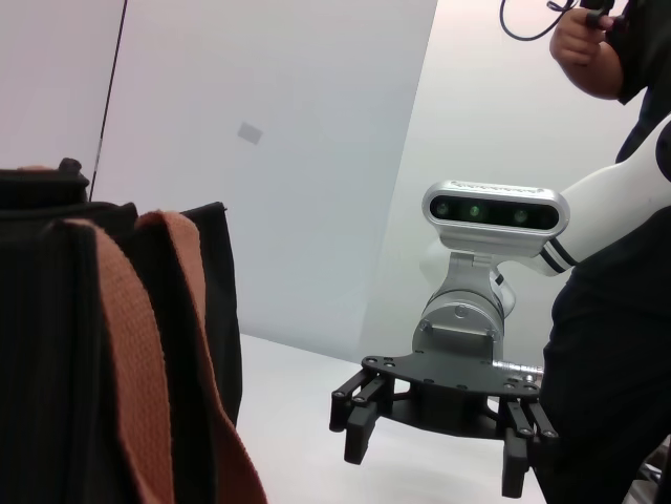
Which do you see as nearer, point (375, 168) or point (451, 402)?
point (451, 402)

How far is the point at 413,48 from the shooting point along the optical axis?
0.81m

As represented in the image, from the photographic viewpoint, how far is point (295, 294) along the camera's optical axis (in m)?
0.86

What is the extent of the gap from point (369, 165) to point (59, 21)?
0.40m

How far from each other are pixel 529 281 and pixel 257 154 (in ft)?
3.87

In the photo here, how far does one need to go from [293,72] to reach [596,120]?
125.1 cm

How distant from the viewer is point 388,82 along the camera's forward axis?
815 mm

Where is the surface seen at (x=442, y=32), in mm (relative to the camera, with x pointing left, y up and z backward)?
(-317, 619, -1786)

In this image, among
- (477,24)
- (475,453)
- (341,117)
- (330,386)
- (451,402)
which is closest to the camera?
(451,402)

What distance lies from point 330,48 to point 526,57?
1140mm

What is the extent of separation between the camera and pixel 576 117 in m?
1.79

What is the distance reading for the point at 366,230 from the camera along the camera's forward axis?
0.85m

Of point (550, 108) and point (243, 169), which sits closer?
point (243, 169)

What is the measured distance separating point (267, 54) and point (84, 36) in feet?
0.72

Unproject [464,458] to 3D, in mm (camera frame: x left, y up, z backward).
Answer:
(-120, -180, -567)

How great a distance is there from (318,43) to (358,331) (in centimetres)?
38.0

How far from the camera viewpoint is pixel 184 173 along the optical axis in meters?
0.85

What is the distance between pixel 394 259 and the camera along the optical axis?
5.942 feet

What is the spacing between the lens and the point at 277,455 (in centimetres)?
49.2

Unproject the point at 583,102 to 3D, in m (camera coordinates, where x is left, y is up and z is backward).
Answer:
(-0.704, 0.421, -1.781)

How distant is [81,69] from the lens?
78.5cm

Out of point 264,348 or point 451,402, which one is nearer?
point 451,402

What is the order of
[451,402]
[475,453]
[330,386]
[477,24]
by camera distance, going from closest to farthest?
[451,402]
[475,453]
[330,386]
[477,24]
